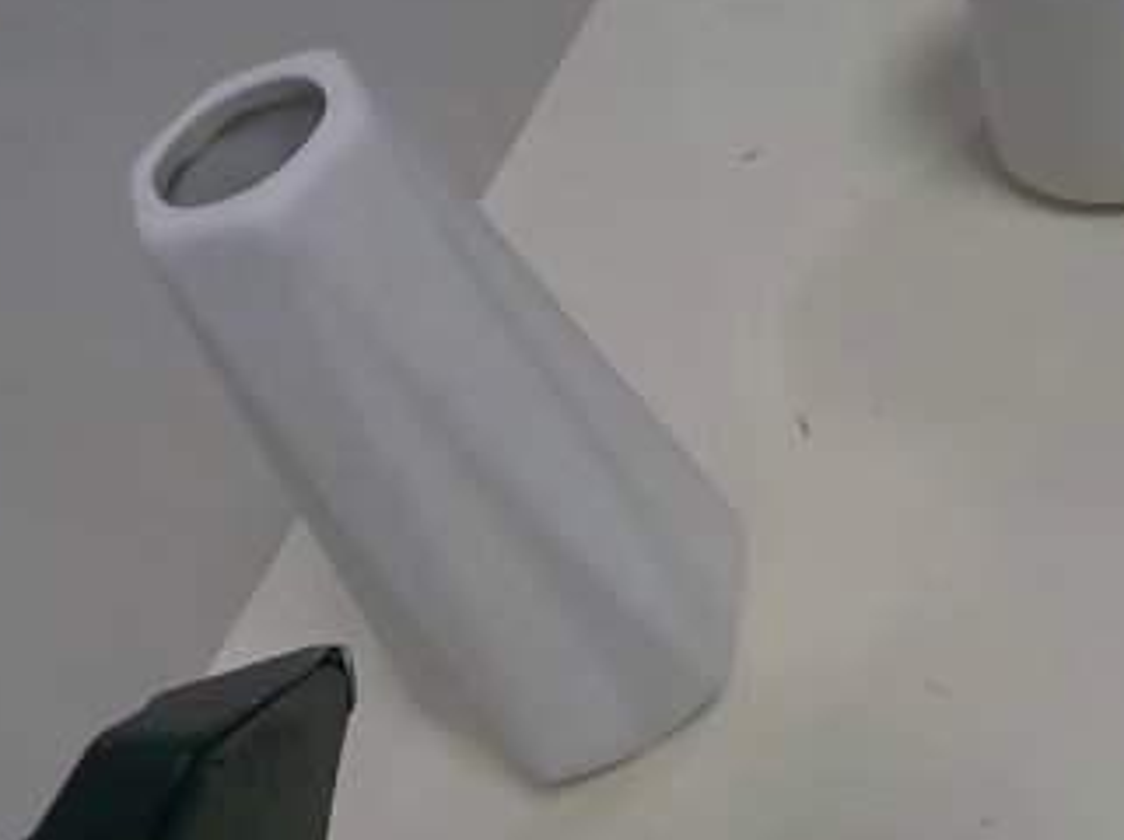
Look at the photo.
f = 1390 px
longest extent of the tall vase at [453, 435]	15.2 cm
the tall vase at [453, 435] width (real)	5.8 cm
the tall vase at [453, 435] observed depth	23.5 cm
